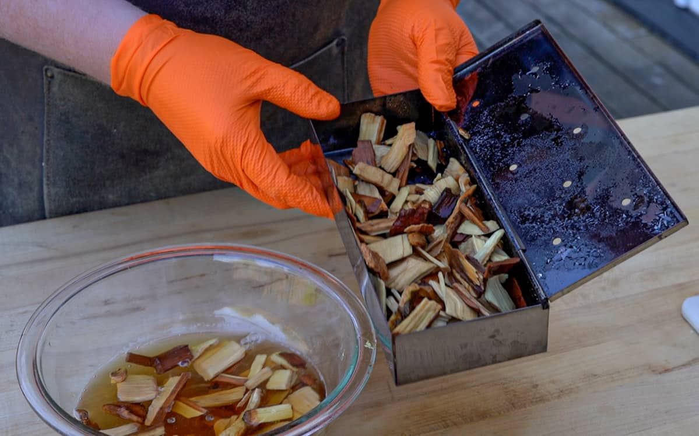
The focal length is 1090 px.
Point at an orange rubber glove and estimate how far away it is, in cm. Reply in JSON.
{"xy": [224, 109], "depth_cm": 82.4}
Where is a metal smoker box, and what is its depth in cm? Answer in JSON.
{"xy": [522, 189], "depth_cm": 77.9}
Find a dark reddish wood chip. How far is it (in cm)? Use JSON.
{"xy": [162, 359], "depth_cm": 74.8}
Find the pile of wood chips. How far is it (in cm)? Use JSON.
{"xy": [422, 230], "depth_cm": 78.5}
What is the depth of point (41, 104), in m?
0.934
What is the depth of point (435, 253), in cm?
78.1
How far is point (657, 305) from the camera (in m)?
0.844
